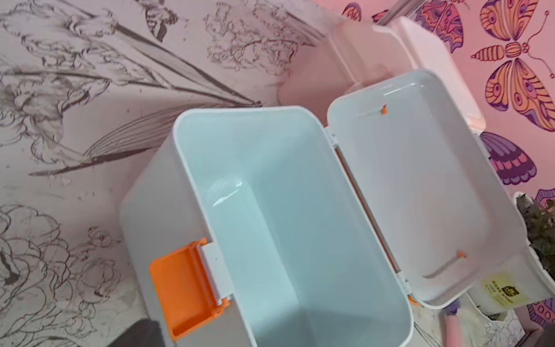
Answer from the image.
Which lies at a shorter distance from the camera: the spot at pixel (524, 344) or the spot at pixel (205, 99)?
Checking the spot at pixel (524, 344) against the spot at pixel (205, 99), the one with less depth is the spot at pixel (205, 99).
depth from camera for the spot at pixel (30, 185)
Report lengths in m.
From where the picture was taken, the spot at pixel (30, 185) is about 0.344 m away.
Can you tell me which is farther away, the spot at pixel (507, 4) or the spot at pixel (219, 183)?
Measured from the camera, the farther of the spot at pixel (507, 4) and the spot at pixel (219, 183) is the spot at pixel (507, 4).
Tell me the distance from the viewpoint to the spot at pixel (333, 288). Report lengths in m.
From the lens, the spot at pixel (333, 288) is about 0.393 m away.
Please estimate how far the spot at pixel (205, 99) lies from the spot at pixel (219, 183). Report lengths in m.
A string stretched from the spot at pixel (205, 99) to the spot at pixel (219, 183) would measure 0.111 m.
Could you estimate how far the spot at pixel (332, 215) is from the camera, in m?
The spot at pixel (332, 215) lies at roughly 0.379 m from the camera.
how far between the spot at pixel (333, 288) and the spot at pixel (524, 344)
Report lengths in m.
distance from the spot at pixel (333, 288) to the spot at pixel (524, 344) is roughly 0.470 m
